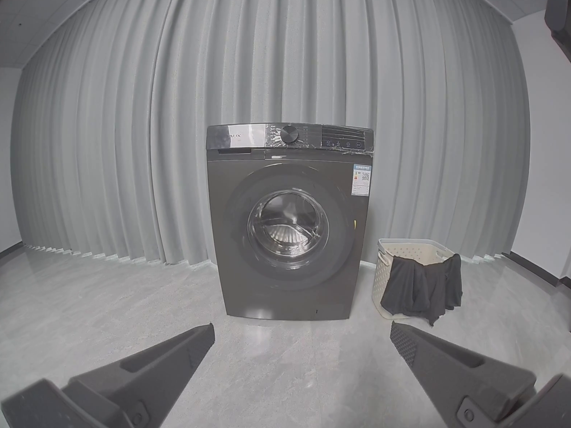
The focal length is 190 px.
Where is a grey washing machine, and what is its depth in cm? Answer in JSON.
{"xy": [290, 187], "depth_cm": 65.6}
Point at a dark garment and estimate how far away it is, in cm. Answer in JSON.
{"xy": [420, 291], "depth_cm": 71.8}
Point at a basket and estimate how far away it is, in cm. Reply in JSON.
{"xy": [422, 250], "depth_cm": 98.7}
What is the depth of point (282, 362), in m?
0.646
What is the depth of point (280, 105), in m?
1.043
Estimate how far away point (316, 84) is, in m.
0.999
